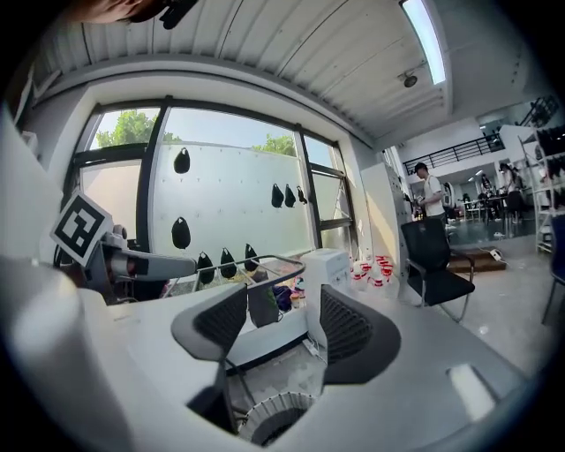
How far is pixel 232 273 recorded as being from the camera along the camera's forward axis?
1.08 metres

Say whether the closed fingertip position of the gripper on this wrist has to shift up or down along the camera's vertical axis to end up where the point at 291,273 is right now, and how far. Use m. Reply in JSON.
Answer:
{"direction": "down", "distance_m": 0.139}

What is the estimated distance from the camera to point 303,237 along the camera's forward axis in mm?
1591

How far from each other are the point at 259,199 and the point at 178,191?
0.75 meters

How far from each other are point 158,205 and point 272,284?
3.687 feet

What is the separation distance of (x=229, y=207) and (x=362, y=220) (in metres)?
1.93

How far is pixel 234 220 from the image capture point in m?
1.19

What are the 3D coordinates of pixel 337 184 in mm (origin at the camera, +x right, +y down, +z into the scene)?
(931, -608, 2135)

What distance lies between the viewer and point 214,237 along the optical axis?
1.07m

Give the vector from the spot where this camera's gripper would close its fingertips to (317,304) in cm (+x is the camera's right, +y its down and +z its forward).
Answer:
(27.6, 59.6, 81.7)

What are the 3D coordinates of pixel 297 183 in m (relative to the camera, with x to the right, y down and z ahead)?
(0.192, -0.475, 1.648)

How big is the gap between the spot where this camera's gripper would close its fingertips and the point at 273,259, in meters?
1.28

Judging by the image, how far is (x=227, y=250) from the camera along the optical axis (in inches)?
43.76

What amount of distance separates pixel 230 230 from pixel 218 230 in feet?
0.36

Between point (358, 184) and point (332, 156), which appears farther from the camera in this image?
point (332, 156)

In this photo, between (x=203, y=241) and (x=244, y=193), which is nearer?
(x=203, y=241)

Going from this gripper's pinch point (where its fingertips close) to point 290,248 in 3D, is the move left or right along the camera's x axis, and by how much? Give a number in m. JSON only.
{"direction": "right", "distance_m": 0.098}

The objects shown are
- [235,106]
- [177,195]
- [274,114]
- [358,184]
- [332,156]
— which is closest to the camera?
[177,195]

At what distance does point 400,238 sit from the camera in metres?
1.51

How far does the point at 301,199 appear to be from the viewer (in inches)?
62.96

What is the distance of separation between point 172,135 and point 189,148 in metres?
0.25

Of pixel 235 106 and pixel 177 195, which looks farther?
pixel 235 106

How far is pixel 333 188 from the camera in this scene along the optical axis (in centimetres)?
205.8

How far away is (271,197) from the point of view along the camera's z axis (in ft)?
4.65

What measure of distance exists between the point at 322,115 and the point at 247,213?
1.81 meters

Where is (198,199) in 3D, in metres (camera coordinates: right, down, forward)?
(-0.728, -0.179, 1.034)

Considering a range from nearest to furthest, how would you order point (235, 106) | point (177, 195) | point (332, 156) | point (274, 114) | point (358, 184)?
point (177, 195) < point (235, 106) < point (274, 114) < point (358, 184) < point (332, 156)
